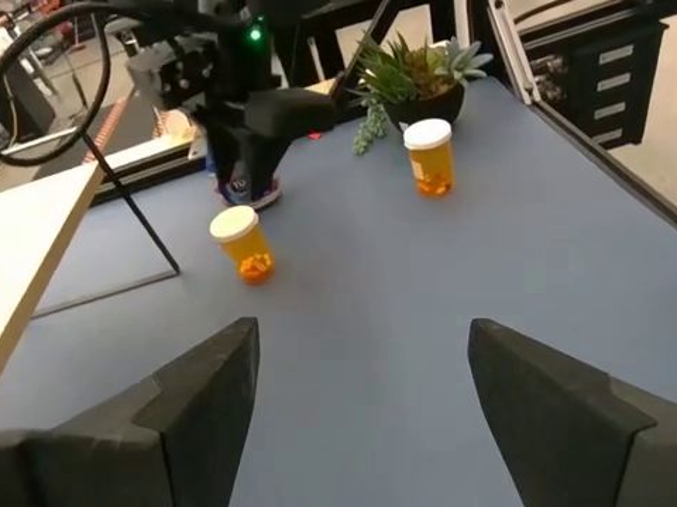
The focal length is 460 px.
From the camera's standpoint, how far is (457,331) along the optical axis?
0.343 m

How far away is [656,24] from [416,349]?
1.959 ft

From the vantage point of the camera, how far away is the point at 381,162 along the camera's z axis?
54.6 centimetres

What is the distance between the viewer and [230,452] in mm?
82

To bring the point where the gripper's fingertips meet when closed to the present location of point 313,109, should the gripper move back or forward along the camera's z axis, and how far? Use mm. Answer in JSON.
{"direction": "forward", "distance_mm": 218}

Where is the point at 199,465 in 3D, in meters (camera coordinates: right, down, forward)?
(-0.021, 0.032, 0.067)

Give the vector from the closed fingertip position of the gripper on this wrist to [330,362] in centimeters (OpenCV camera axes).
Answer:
(-1.3, 6.5, 24.4)

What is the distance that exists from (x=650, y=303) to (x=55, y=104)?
4.360m

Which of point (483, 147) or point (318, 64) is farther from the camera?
point (318, 64)

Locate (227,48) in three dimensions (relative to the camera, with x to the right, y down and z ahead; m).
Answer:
(-0.081, -0.151, 0.333)

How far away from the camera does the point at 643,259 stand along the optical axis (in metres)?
0.346

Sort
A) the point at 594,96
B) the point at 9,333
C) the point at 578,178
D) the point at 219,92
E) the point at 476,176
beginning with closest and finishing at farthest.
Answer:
the point at 9,333 → the point at 219,92 → the point at 578,178 → the point at 476,176 → the point at 594,96

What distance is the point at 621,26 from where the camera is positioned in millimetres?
620

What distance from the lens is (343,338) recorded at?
367 millimetres

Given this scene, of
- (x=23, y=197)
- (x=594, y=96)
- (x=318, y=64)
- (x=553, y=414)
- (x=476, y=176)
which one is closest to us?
(x=553, y=414)

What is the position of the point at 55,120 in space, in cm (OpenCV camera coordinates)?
(-223.0, -105.1, 351.1)

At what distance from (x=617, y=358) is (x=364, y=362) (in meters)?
0.168

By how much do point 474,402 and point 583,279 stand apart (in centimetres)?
13.2

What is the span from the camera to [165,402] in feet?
0.208

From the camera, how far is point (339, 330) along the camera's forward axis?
1.227 feet

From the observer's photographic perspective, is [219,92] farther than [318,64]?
No

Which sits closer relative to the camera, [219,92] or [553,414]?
[553,414]

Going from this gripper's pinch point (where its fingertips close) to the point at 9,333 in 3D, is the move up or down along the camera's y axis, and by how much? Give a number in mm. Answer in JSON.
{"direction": "down", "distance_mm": 26}

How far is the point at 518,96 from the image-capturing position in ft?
1.873

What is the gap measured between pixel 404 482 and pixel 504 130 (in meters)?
0.405

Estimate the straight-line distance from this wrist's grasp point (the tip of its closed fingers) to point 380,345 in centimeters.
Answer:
25.0

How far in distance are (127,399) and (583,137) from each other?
0.522 metres
